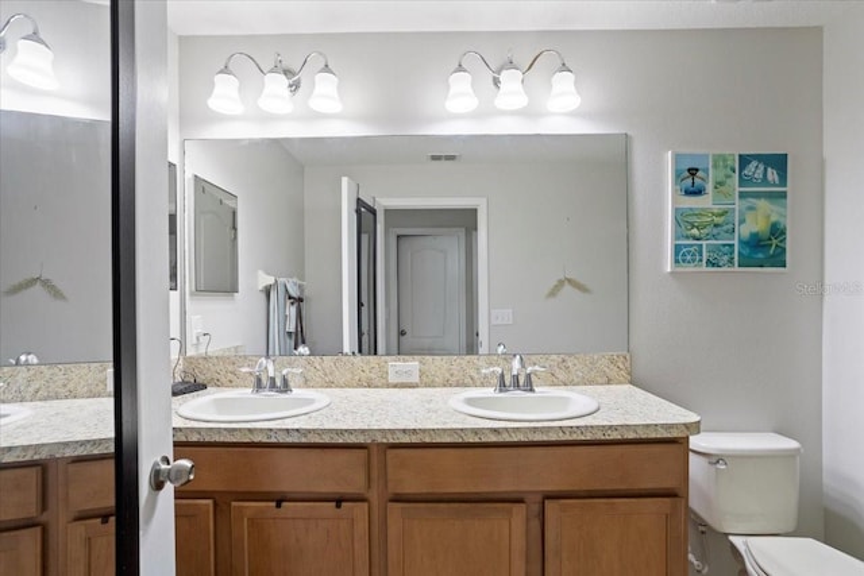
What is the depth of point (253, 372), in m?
1.867
